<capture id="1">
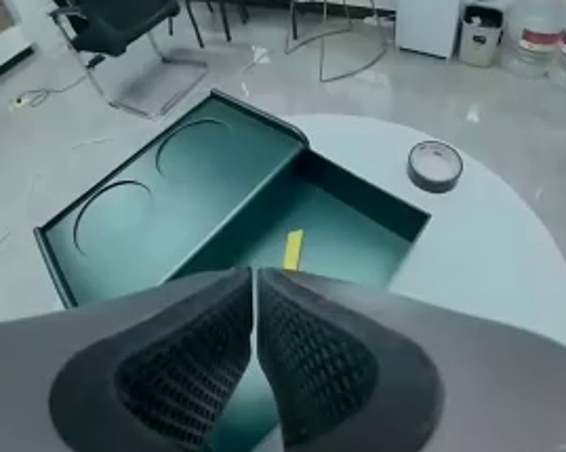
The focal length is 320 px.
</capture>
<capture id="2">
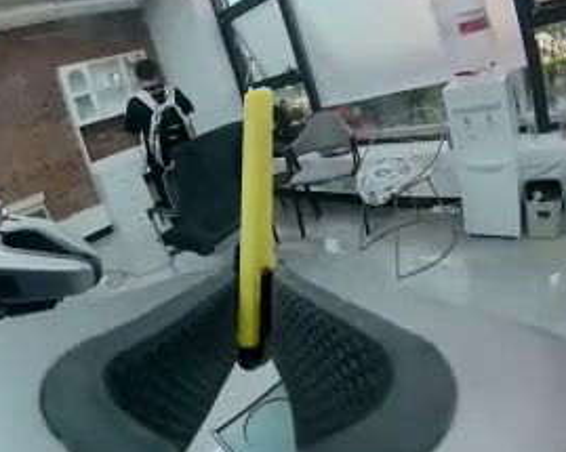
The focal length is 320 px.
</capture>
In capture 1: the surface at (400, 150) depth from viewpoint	0.37 m
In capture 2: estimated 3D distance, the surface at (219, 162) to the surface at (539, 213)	1.80 m
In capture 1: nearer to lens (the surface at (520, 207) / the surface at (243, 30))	the surface at (520, 207)
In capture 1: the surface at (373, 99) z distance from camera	1.46 m
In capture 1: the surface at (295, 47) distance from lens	1.79 m
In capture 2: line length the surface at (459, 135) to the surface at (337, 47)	1.50 m
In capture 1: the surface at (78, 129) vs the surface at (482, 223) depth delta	1.37 m
